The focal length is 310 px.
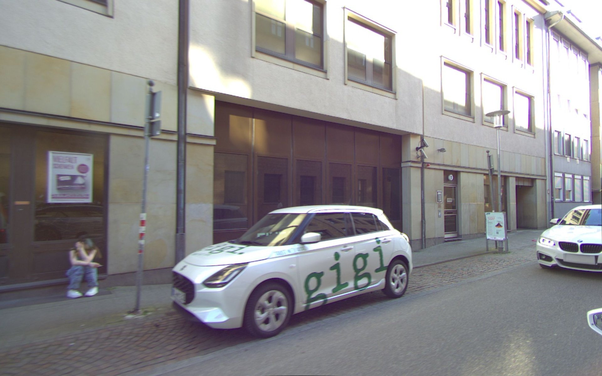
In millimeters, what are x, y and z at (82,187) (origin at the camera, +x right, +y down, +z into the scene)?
(-4051, -55, 5670)

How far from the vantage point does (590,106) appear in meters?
23.3

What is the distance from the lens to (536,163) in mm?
17106

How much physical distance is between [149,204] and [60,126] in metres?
1.96

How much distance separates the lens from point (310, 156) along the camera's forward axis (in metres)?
9.14

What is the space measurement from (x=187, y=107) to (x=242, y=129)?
1540mm

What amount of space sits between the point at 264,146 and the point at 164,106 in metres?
2.67

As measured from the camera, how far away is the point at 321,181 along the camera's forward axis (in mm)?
9572

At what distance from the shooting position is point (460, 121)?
43.2ft

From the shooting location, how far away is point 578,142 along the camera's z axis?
20.9m

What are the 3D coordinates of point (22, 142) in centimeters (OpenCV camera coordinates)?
(-469, -77, 515)

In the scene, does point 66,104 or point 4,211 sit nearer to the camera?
point 4,211

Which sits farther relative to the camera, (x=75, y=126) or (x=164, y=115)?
(x=164, y=115)

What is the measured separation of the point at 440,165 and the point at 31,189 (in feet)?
40.1

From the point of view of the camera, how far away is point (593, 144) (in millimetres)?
23193

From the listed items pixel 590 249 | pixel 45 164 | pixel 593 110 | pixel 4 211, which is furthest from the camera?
pixel 593 110

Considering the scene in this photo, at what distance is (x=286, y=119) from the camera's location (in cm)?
860

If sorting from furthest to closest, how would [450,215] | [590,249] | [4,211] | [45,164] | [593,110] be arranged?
[593,110] > [450,215] > [590,249] > [45,164] > [4,211]

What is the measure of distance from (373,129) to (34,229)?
9293 mm

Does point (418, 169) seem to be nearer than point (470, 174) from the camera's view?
Yes

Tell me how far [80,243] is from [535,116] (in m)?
21.3

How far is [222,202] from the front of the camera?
1515 cm

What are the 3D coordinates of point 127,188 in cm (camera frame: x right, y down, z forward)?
(-341, -4, 598)
